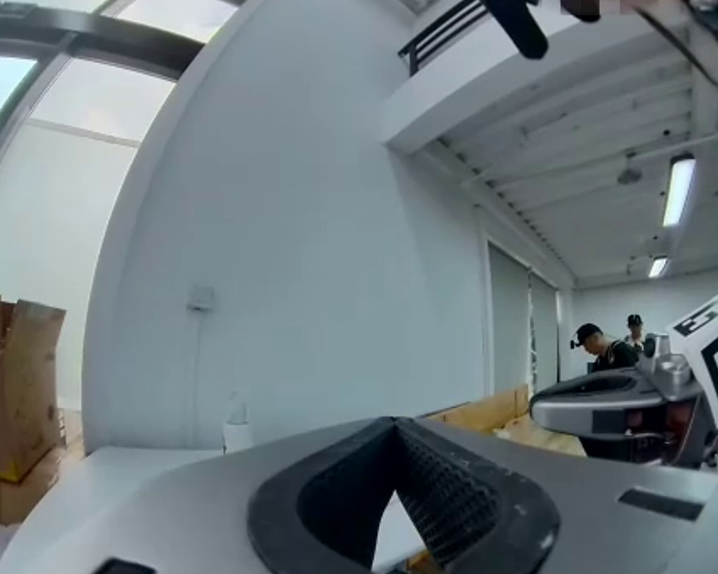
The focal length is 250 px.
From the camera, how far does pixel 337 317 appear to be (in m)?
1.109

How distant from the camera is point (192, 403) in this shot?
737mm

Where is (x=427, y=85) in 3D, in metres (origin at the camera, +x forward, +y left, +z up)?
(1.267, -0.379, 1.206)

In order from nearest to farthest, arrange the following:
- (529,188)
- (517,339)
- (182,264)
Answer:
(182,264)
(529,188)
(517,339)

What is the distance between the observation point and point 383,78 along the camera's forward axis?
159.6 centimetres

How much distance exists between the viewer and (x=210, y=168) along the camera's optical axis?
2.916 feet

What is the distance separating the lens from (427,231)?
157.1 cm

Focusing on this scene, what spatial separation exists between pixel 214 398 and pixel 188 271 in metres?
0.441

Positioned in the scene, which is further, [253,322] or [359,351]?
[359,351]

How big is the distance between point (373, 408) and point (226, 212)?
1.052 meters

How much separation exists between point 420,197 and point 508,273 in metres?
1.710

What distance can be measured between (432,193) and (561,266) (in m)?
3.055

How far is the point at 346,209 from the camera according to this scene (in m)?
1.227

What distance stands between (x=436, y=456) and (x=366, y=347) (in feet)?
3.676

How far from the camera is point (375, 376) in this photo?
116.9 centimetres

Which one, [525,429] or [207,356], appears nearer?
[207,356]

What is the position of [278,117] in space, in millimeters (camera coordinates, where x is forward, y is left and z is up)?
(1081, 392, 802)

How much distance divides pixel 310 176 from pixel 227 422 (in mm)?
1030

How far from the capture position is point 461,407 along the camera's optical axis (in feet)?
4.664

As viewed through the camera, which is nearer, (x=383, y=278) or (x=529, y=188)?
(x=383, y=278)

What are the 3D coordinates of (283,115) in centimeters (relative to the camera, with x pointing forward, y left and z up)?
(109.8, 37.4, 82.2)

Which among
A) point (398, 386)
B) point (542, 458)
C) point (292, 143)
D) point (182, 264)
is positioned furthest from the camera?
point (398, 386)

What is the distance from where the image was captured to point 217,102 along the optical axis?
919 millimetres
